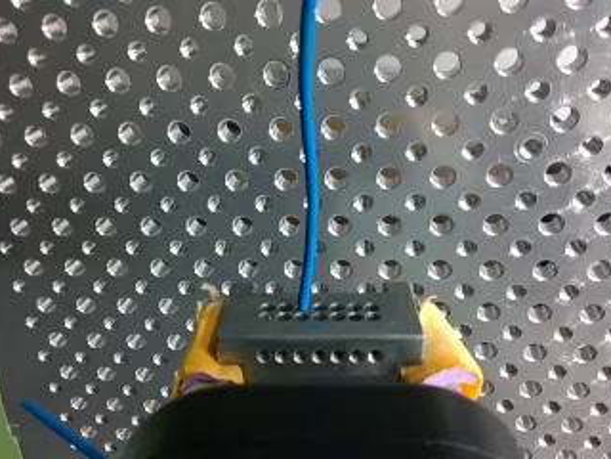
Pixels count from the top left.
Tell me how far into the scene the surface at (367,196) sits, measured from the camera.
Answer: 22.5 centimeters
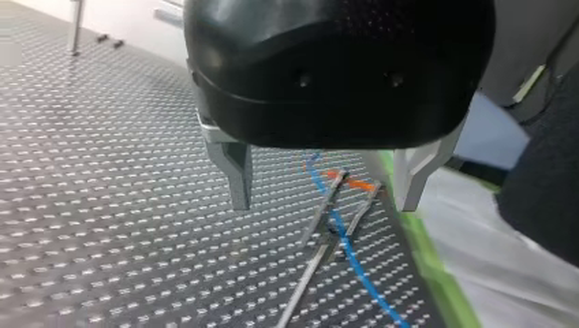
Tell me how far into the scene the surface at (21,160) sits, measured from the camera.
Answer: 39.9 centimeters
